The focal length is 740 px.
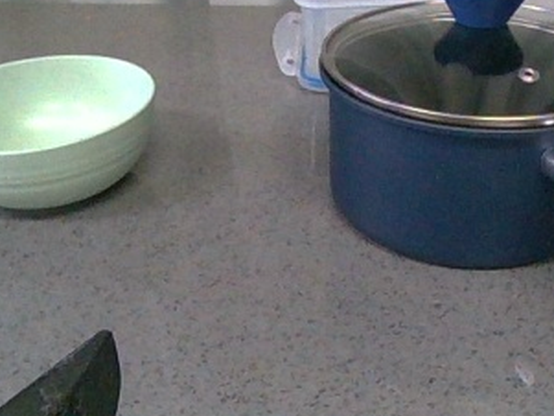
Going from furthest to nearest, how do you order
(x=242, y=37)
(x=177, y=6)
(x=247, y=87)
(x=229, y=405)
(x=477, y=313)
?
(x=177, y=6), (x=242, y=37), (x=247, y=87), (x=477, y=313), (x=229, y=405)

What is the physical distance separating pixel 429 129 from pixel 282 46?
1.099 ft

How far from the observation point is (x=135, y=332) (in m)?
0.355

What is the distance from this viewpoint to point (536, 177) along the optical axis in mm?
340

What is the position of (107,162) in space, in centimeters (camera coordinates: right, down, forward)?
(-9.6, -2.6, 42.9)

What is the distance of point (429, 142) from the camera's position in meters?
0.343

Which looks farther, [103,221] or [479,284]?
[103,221]

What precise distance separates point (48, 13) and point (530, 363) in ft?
2.056

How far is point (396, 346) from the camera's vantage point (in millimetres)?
335

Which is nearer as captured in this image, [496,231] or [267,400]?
[267,400]

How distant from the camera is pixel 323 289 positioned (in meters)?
0.373

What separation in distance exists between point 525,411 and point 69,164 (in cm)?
26.6

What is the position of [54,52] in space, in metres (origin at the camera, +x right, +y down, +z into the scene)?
(-0.199, -0.140, 0.675)

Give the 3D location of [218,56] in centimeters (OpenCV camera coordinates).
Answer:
(-5.1, -13.4, 65.1)

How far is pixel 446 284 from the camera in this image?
14.59 inches

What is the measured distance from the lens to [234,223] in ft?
1.400

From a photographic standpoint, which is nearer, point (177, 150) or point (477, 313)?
point (477, 313)

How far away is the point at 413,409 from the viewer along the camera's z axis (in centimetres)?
30.4

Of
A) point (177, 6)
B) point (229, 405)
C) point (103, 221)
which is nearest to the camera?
point (229, 405)

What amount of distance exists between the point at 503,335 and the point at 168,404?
154 millimetres

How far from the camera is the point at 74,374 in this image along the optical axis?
90 mm

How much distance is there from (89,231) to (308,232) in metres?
0.125

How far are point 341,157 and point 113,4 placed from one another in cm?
47.3
